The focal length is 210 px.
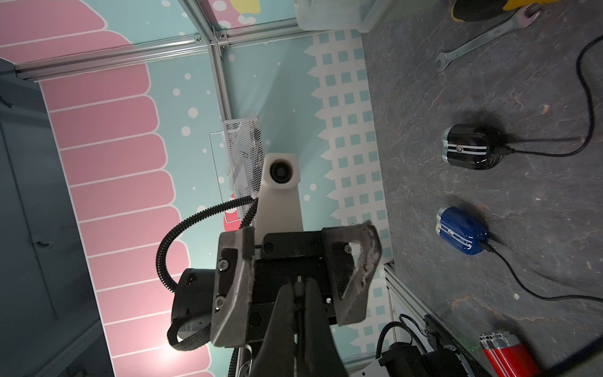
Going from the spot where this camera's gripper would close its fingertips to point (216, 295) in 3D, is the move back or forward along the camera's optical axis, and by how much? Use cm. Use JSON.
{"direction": "forward", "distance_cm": 4.8}

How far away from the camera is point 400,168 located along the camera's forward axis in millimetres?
505

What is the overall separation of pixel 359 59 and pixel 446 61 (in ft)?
1.296

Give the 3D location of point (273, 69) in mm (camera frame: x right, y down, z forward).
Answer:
(-71, -326, 652)

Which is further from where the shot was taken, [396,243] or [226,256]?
[396,243]

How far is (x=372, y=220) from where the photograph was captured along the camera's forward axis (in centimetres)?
70.4

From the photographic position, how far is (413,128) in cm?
43.1

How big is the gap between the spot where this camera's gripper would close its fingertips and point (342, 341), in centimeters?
81.0

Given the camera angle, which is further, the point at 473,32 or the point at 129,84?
the point at 129,84

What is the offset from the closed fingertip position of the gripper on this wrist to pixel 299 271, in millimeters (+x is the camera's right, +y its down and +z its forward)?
(2, 18, 79)

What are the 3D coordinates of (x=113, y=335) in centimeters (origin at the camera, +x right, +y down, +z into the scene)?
(-60.1, 46.7, 69.2)

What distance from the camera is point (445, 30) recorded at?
1.034 feet

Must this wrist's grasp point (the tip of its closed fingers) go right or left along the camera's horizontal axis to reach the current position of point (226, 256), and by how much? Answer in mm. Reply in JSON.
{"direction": "left", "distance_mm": 51}

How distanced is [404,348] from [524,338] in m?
0.189

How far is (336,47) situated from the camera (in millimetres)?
659

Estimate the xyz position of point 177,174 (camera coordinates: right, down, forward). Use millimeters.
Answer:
(-374, -25, 661)

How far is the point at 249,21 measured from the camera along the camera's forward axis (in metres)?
0.596

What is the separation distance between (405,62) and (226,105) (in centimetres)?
47.2

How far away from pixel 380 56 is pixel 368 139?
235mm

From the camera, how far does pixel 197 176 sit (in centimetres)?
66.3

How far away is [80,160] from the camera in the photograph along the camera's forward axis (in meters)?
0.647

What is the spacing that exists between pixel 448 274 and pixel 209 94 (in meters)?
0.736

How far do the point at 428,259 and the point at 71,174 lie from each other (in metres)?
1.017

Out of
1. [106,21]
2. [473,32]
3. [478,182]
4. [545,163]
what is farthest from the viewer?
[106,21]

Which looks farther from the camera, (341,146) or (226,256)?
(341,146)

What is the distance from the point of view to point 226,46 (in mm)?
636

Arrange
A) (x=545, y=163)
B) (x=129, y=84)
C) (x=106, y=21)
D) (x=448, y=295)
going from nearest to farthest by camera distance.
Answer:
(x=545, y=163)
(x=448, y=295)
(x=106, y=21)
(x=129, y=84)
